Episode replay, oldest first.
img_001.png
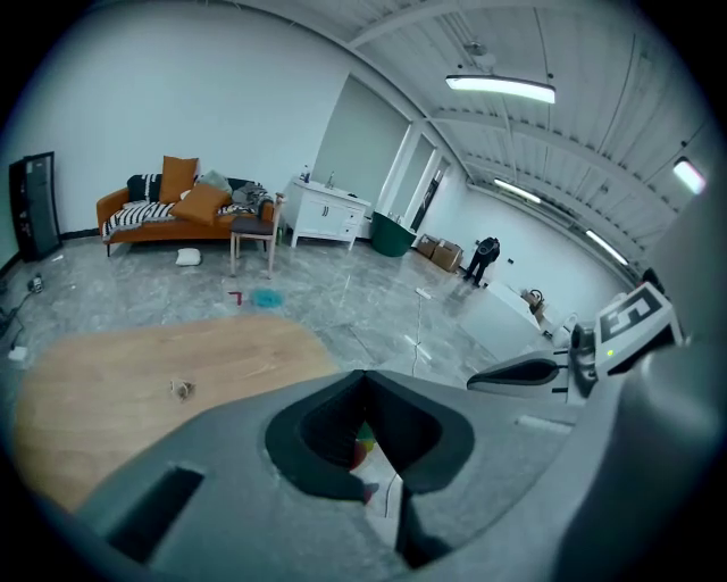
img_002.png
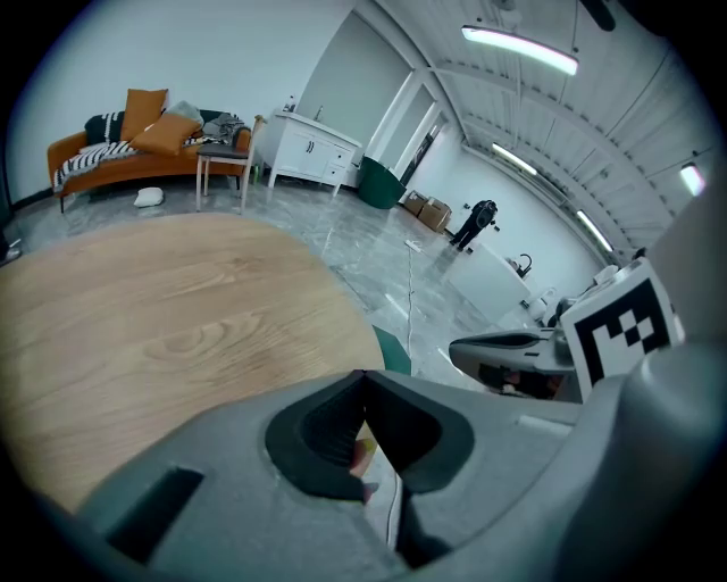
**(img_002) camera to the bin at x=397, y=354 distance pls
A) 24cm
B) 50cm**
B)

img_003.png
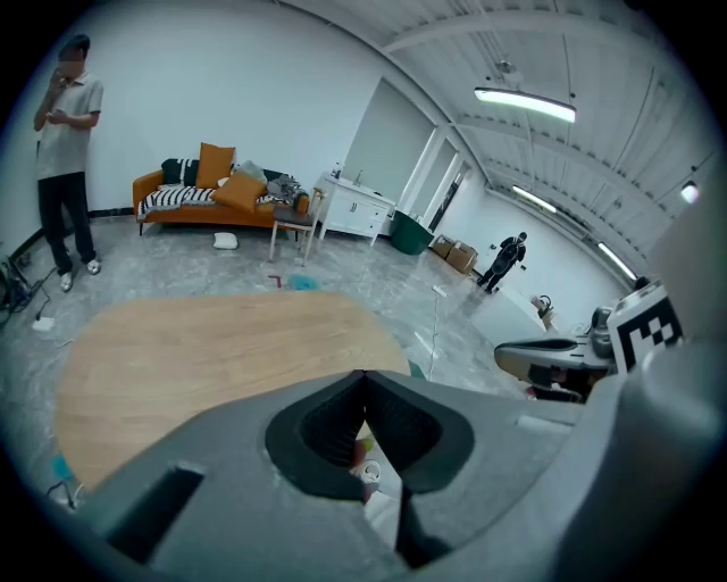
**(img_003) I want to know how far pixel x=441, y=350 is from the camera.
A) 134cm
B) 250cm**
A)

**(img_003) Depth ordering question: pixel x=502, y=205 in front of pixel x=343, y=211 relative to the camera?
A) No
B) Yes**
A)

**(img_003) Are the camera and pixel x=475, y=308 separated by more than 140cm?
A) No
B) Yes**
B)

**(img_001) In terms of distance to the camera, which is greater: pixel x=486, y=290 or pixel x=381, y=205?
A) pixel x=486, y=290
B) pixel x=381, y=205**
B)

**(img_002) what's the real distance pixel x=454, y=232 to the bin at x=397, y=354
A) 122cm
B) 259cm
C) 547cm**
C)

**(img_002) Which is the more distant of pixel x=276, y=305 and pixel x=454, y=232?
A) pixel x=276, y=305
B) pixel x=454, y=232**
B)

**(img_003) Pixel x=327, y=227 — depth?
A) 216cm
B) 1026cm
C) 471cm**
A)

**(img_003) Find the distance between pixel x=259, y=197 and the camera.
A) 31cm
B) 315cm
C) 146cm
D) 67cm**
C)

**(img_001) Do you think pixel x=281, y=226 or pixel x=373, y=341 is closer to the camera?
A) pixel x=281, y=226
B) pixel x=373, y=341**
B)

